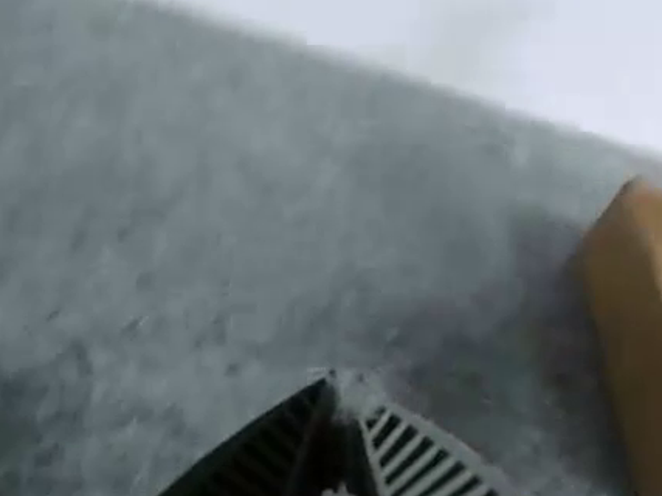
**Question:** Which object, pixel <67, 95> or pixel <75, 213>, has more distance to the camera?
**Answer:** Pixel <67, 95>.

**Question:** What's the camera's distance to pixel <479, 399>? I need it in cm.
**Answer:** 26.5 cm.

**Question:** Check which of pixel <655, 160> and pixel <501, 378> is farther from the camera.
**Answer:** Pixel <655, 160>.

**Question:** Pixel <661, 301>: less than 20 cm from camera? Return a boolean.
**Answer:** False

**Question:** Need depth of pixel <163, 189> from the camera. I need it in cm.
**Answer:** 29.3 cm.

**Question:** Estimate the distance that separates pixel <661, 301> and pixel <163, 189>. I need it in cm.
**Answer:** 20.5 cm.

